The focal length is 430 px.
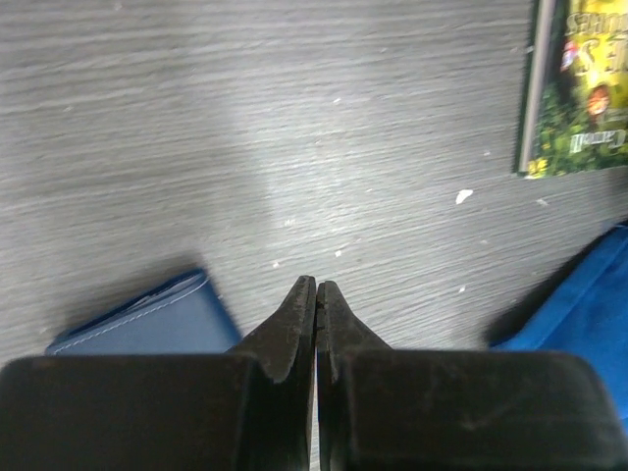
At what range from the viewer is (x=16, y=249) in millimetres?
174

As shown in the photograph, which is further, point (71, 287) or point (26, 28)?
point (71, 287)

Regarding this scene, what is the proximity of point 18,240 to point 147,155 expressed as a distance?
62 millimetres

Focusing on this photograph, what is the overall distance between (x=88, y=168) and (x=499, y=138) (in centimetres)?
21.2

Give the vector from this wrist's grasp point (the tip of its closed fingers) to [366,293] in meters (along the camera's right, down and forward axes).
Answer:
(0.030, 0.015, 0.094)

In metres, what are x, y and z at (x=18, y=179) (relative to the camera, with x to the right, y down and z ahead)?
(-0.115, -0.022, 0.166)

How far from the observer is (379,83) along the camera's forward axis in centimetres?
20.5

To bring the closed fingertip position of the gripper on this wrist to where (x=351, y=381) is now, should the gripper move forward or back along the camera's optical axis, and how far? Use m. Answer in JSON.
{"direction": "back", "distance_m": 0.115}

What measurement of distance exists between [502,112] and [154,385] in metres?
0.249

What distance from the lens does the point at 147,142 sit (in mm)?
178

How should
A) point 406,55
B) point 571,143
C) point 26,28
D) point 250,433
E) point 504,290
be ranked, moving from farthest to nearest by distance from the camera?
point 504,290 > point 571,143 > point 406,55 > point 26,28 > point 250,433

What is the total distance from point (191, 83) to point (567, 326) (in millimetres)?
266

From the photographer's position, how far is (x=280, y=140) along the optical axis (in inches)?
7.79

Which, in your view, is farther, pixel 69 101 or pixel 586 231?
pixel 586 231

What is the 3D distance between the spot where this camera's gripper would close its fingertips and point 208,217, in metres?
0.074

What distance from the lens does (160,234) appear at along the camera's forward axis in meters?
0.192

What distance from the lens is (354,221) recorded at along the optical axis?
0.225 m

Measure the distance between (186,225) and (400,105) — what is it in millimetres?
120

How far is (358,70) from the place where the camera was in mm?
200

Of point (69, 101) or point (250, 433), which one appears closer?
point (250, 433)

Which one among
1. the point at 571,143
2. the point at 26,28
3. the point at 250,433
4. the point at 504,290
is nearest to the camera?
the point at 250,433

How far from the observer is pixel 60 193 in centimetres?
17.3

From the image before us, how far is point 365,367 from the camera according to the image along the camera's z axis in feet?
0.111

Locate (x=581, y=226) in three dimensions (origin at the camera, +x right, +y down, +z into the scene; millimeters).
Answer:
(187, -6, 290)

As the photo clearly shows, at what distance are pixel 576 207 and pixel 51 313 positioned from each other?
1.029 feet

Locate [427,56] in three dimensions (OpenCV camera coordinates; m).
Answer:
(0.056, -0.089, 0.210)

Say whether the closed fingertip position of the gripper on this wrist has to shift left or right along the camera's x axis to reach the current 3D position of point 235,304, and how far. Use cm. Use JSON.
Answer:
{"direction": "left", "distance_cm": 4.0}
